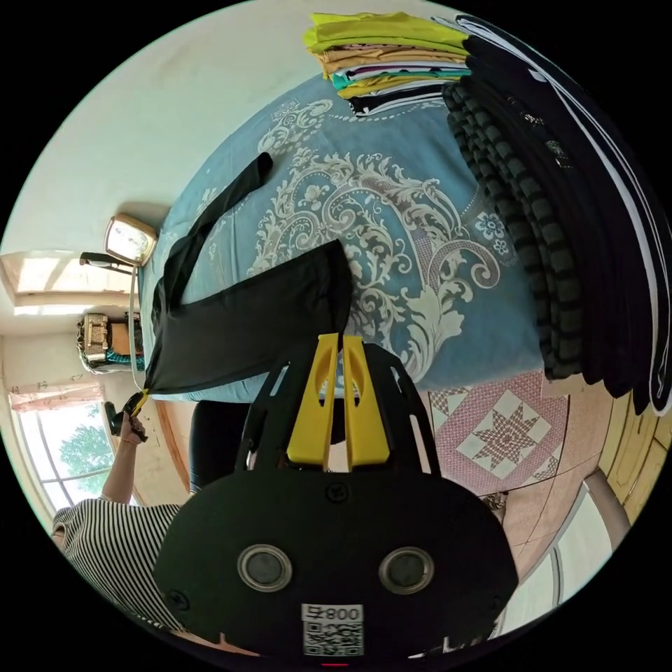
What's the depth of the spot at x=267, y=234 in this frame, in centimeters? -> Approx. 39 centimeters
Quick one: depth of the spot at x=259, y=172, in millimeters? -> Approx. 398 millimeters
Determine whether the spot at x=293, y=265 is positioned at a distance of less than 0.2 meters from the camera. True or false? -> False
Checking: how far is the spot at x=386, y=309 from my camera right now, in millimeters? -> Approx. 278 millimeters
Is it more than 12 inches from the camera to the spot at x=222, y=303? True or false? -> True
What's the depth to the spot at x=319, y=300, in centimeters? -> Approx. 33 centimeters
